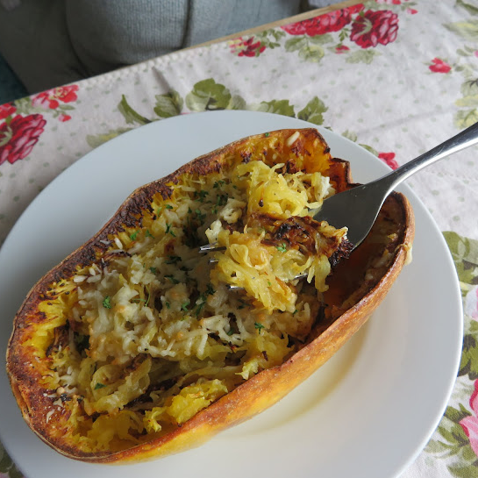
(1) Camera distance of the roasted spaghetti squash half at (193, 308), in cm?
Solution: Roughly 33 centimeters from the viewpoint.
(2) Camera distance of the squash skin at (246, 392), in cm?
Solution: Roughly 30 centimeters from the viewpoint.
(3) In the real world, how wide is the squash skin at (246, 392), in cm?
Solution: Roughly 11 centimeters.
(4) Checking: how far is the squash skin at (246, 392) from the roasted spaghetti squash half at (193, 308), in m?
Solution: It's about 0.05 meters.
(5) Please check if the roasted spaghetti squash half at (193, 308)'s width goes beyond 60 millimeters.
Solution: yep
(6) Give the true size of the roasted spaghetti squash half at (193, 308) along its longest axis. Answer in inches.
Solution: Looks like 8 inches.
